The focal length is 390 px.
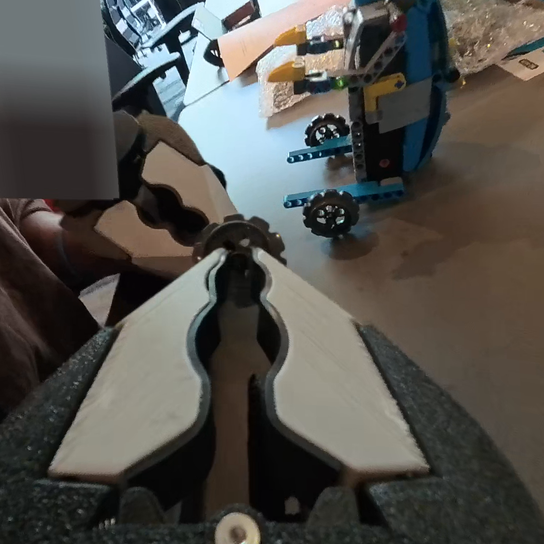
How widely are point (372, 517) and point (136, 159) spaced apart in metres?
0.219

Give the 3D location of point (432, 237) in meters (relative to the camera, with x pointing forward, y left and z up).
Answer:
(0.258, -0.102, 0.021)

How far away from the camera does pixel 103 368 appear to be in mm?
79

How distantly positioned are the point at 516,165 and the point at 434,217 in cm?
6.0

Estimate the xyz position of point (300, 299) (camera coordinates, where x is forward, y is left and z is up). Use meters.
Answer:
(0.105, -0.007, -0.008)

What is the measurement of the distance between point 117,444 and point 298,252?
0.826 ft

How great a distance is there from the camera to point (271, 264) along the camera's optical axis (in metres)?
0.122

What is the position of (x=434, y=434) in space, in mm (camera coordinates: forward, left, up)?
(70, -29, -30)

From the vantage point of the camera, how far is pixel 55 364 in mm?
317

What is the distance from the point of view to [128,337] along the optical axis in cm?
8.8

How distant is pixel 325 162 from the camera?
0.375 meters

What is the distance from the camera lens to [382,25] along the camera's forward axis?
227mm

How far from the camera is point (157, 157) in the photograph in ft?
0.707

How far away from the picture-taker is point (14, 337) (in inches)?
10.72

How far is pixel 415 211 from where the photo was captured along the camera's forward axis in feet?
0.920

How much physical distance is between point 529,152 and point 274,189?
0.201 m

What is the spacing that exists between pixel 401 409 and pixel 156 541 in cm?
4.9
